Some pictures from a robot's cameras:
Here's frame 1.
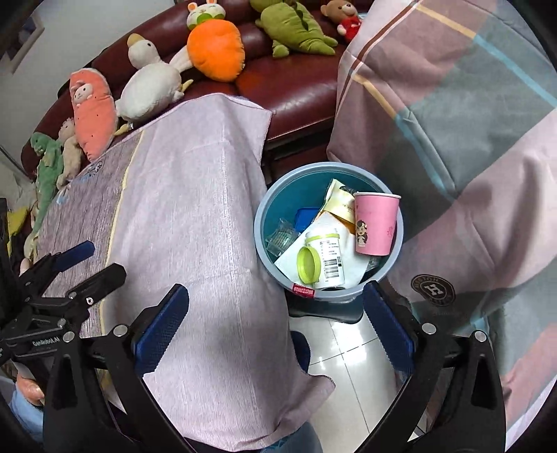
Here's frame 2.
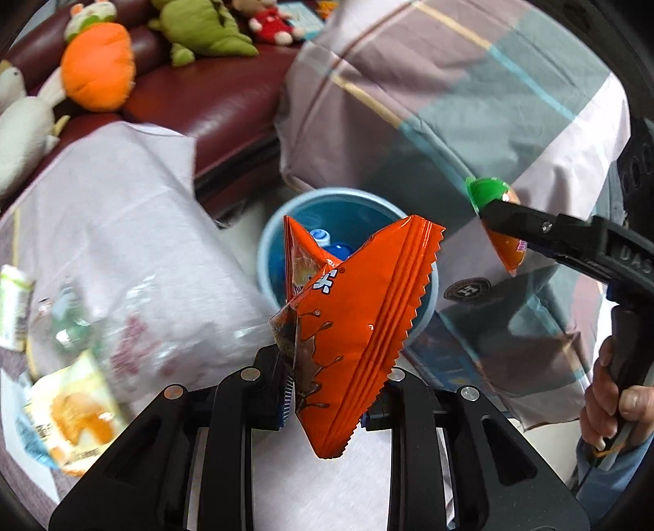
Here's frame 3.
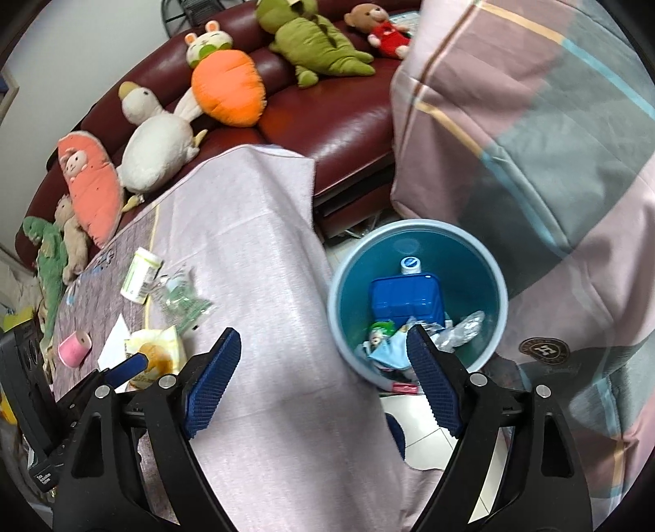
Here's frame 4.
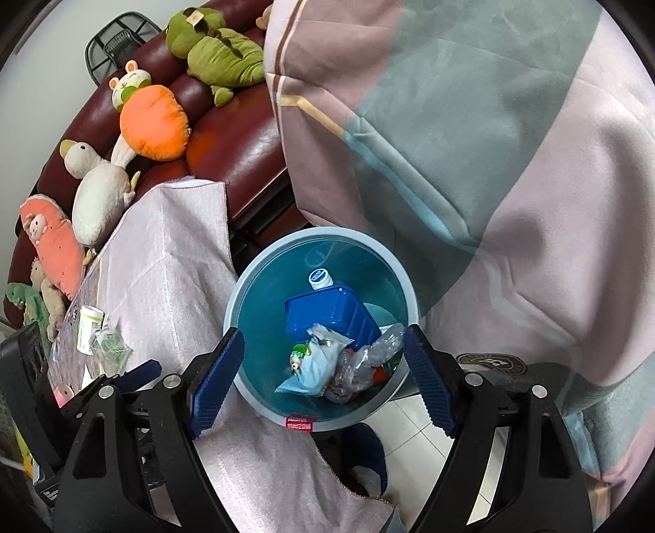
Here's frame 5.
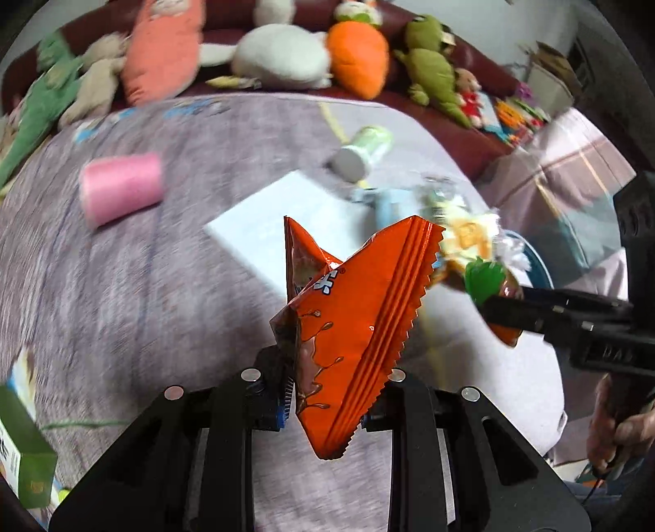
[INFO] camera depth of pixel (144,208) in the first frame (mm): 329
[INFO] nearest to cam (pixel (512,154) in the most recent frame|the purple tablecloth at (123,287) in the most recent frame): purple tablecloth at (123,287) in the most recent frame
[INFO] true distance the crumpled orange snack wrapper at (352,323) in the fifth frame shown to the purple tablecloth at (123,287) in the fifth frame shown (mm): 212
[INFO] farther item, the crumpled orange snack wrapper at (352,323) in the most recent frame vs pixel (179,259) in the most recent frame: pixel (179,259) in the most recent frame
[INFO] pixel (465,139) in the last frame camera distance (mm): 699
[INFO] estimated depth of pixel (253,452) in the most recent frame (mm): 134
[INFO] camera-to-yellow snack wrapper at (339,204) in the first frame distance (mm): 333
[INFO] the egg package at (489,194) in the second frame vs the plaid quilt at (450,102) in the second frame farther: plaid quilt
